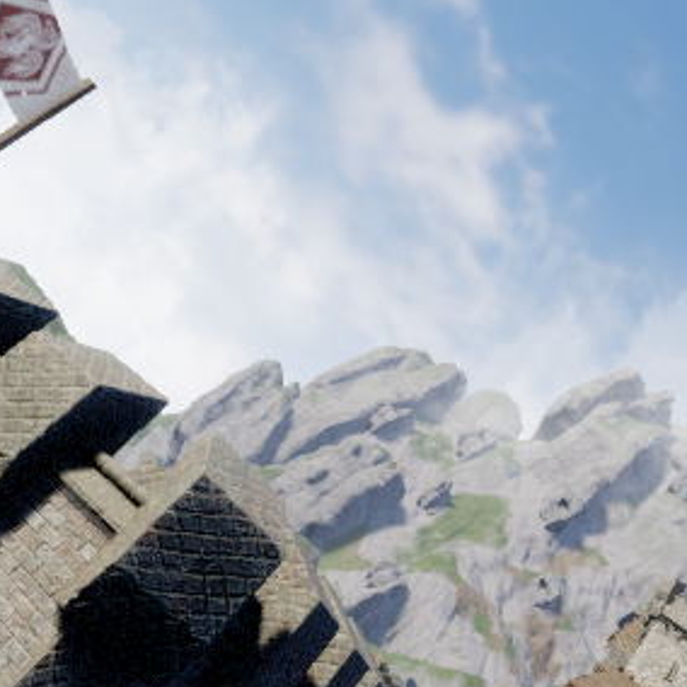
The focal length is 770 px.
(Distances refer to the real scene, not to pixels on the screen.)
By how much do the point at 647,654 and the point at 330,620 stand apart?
55.3 meters

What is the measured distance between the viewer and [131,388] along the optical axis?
1030 cm

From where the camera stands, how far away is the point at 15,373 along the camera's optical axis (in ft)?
32.8

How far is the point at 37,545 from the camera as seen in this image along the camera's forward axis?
9243mm

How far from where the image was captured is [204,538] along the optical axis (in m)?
8.66

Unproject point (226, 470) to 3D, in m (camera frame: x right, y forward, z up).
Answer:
(-1.24, 9.26, -1.39)

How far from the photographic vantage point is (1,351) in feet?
38.2

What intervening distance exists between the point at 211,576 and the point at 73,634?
1373 mm

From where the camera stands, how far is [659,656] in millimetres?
57266

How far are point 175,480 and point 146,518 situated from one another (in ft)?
1.92

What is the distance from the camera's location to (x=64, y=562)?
9073mm

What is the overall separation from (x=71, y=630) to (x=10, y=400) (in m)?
2.79

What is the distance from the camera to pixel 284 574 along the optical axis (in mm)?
10793

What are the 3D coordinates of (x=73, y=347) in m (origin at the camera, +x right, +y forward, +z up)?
(-3.34, 10.58, 0.02)

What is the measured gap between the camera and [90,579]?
8.38m

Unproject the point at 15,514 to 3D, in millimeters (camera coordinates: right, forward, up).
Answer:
(-3544, 9519, -1835)

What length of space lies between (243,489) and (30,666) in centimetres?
253
